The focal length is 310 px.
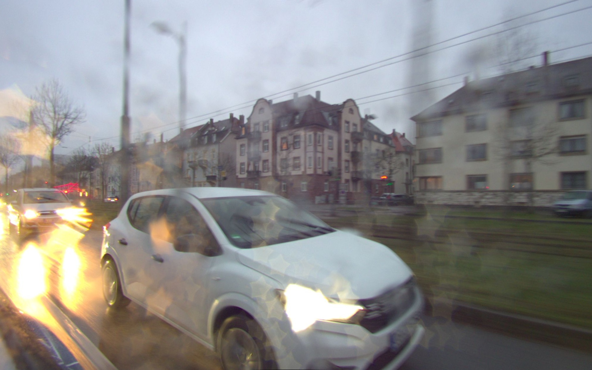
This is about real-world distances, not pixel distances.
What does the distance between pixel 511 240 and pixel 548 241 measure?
2.97 feet

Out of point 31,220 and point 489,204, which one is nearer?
point 31,220

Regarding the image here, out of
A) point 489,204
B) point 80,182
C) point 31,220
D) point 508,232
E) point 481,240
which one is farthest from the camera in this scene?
point 80,182

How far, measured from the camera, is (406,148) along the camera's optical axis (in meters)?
73.8

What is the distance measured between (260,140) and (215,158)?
14293 mm

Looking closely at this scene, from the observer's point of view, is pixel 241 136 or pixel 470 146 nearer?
pixel 470 146

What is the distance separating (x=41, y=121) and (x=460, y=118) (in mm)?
38435

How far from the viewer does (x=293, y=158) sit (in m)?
49.5

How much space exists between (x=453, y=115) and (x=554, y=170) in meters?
10.5

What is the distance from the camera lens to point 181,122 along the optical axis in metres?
9.45

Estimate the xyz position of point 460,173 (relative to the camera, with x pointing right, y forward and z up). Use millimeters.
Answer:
(18327, 33315, 1076)

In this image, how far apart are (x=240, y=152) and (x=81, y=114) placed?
117ft

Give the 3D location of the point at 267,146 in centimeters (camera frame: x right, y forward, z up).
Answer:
(-422, 5472, 643)

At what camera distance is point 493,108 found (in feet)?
103

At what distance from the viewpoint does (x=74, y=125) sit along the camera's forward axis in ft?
75.3

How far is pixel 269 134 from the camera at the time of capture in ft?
174

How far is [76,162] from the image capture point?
56511 mm

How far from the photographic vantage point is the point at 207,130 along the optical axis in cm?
7241

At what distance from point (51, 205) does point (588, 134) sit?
126 feet

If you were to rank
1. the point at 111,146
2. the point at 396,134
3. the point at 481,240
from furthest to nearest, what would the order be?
1. the point at 396,134
2. the point at 111,146
3. the point at 481,240

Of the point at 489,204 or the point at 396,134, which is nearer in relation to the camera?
the point at 489,204

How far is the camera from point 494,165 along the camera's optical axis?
1233 inches

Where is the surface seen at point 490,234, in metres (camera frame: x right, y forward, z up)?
(6.38, 9.85, -1.56)
